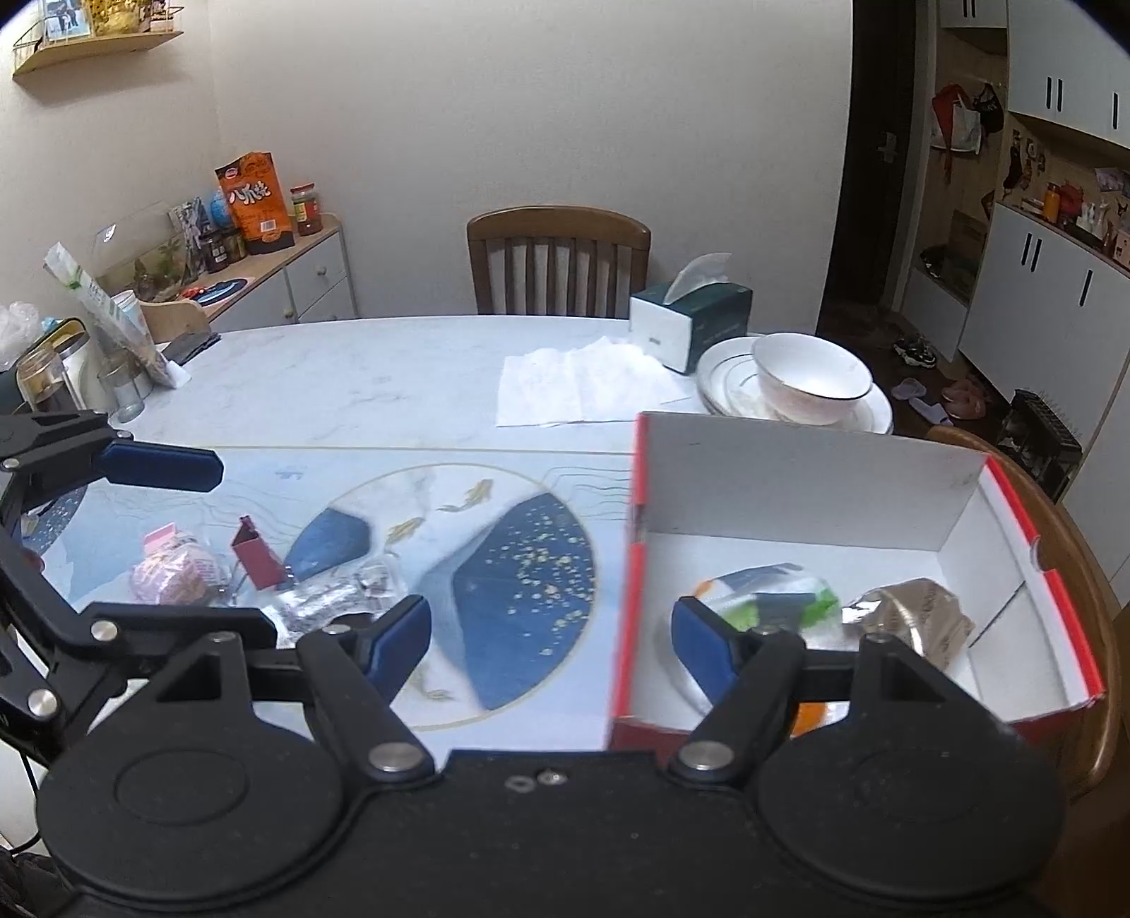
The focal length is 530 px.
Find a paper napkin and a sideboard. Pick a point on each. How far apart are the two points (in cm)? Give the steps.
Paper napkin: pixel (579, 385), depth ≈ 55.0 cm
Sideboard: pixel (282, 275), depth ≈ 97.6 cm
Gap in the image plane ≈ 70.8 cm
Depth gap = 97.6 - 55.0 = 42.6 cm
Total distance = sqrt(gap in the image plane^2 + depth gap^2) = sqrt(70.8^2 + 42.6^2) = 82.6 cm
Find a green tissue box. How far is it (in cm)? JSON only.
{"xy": [688, 318], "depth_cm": 52.6}
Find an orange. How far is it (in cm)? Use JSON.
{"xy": [812, 717], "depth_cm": 23.3}
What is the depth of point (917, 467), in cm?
31.4
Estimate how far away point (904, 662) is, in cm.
7.4
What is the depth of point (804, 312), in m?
1.264
